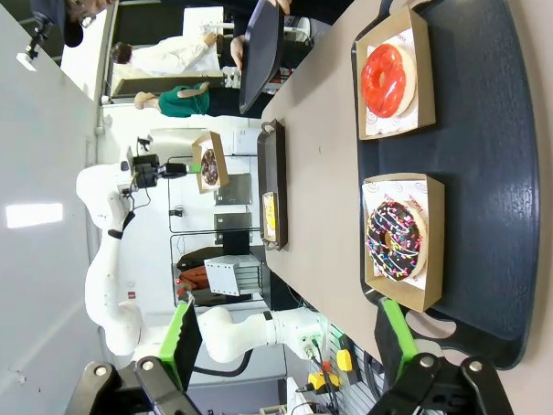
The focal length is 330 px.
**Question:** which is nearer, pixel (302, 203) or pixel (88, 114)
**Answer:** pixel (302, 203)

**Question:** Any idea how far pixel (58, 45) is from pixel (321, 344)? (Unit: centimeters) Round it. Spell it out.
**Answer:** four hundred fifty-nine centimetres

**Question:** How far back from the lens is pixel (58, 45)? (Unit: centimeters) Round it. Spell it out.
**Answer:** three hundred thirty-one centimetres

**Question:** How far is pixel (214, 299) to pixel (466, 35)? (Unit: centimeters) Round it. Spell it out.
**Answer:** four hundred thirteen centimetres

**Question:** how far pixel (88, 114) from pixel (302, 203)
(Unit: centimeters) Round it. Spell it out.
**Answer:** four hundred twelve centimetres

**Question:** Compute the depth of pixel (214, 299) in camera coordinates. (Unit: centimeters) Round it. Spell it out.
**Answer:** four hundred four centimetres

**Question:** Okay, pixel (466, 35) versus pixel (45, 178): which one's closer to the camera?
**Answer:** pixel (466, 35)

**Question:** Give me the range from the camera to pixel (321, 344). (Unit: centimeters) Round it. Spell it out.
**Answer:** one hundred three centimetres

